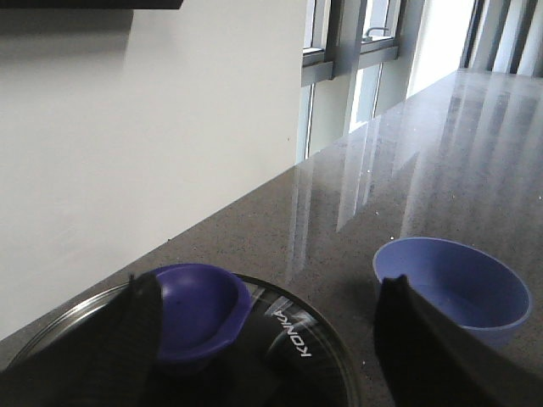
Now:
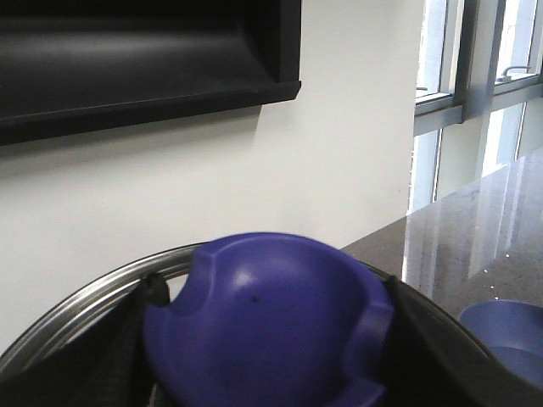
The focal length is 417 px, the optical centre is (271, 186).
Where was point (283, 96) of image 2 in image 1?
[165, 4]
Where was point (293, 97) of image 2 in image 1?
[177, 8]
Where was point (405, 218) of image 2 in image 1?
[293, 168]
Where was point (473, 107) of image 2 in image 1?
[343, 64]
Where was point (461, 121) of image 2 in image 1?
[331, 78]
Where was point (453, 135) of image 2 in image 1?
[323, 91]
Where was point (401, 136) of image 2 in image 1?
[291, 79]
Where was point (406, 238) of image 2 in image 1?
[297, 189]
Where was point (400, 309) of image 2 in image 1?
on the gripper
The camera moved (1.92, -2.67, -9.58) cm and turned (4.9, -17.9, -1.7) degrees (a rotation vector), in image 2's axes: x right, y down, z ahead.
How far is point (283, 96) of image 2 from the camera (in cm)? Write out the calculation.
Same point in image 1: (165, 4)
Lens distortion: small
Corrected for the turn = (165, 4) rotated by (-4.9, 17.9, 1.7) degrees = (303, 48)
Disparity in y = 48 - 96 = -48 px
Pixels from centre = 48 - 186 = -138 px
Depth = (focal length * move down - pixels from centre * move ahead) / disparity = (417 * (-2.67) - (-138) * (-9.58)) / (-48) = (-1113.39 - 1322.04) / (-48) = -2435.43 / (-48) = 50.7 cm
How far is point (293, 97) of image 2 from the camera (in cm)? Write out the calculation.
Same point in image 1: (177, 8)
Lens distortion: small
Corrected for the turn = (177, 8) rotated by (-4.9, 17.9, 1.7) degrees = (314, 51)
Disparity in y = 51 - 97 = -46 px
Pixels from centre = 51 - 186 = -135 px
Depth = (focal length * move down - pixels from centre * move ahead) / disparity = (417 * (-2.67) - (-135) * (-9.58)) / (-46) = (-1113.39 - 1293.3) / (-46) = -2406.69 / (-46) = 52.3 cm
